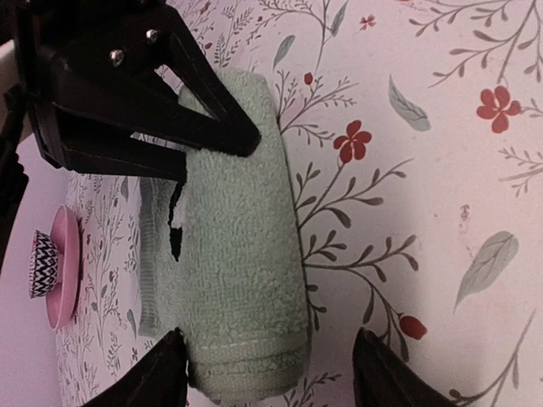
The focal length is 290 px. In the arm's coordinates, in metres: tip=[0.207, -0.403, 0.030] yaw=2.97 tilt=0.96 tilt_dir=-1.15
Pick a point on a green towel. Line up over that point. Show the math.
Green towel: at (232, 292)
Where the gripper would land: (270, 345)
Offset right in the image ≈ -0.001 m
Offset up in the image ≈ 0.020 m
Image right, in the arm's axes = (cos(yaw), sin(yaw)) = (cos(2.97), sin(2.97)) = (-0.985, 0.171)
Image up, in the arm's axes = (-sin(yaw), cos(yaw)) = (-0.171, -0.985)
Move = offset right × image right + offset up × image up = -0.001 × (-0.985, 0.171) + 0.020 × (-0.171, -0.985) = (-0.002, -0.020) m
New position = tip + move = (0.207, -0.403) + (-0.002, -0.020) = (0.205, -0.423) m
Distance to move = √((-0.002)² + (-0.020)²) = 0.02010 m
Lined up before the move (within 0.02 m)? 0.02010 ≥ 0.02, so no
